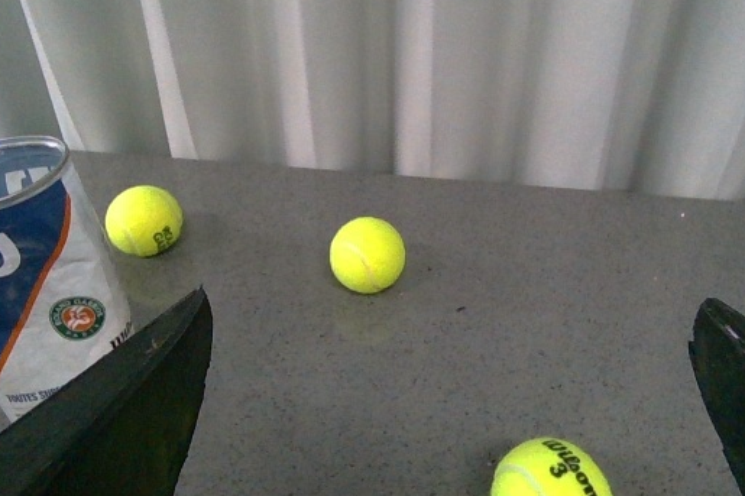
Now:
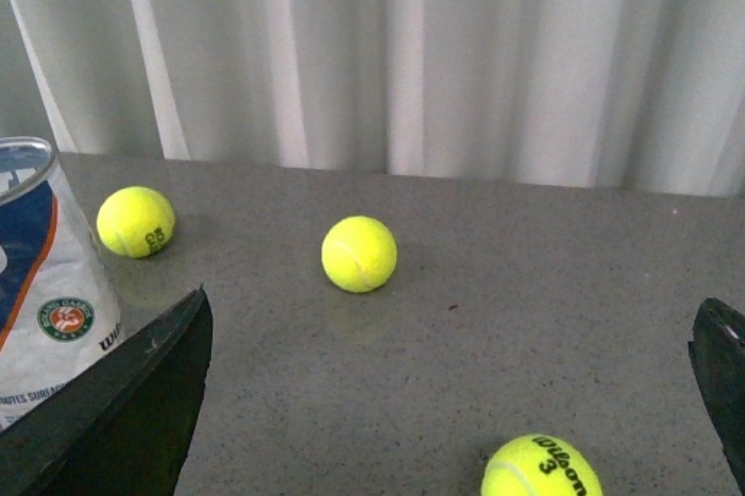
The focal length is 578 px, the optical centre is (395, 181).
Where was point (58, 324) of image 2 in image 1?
[70, 323]
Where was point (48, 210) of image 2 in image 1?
[61, 209]
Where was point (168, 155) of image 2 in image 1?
[175, 154]
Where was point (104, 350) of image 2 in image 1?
[110, 349]
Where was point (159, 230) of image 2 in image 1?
[167, 229]
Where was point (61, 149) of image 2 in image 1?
[70, 147]
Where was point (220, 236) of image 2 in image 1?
[227, 235]
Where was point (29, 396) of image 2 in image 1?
[40, 395]
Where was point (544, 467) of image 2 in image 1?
[555, 471]
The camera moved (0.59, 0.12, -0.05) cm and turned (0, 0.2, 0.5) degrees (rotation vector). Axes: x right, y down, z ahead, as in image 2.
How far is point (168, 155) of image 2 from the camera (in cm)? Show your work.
Match in image 1: (175, 154)
Lens distortion: small
Corrected for the turn = (175, 154) rotated by (0, -0.2, -0.5) degrees = (172, 156)
Shift in x = 172 − 168 = 4 px, too small to triangulate
Depth by eye ≈ 74.5 cm
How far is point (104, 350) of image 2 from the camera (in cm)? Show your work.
Match in image 1: (110, 349)
Lens distortion: small
Corrected for the turn = (110, 349) rotated by (0, -0.2, -0.5) degrees = (109, 352)
Shift in x = 109 − 104 = 5 px, too small to triangulate
Depth by eye ≈ 34.1 cm
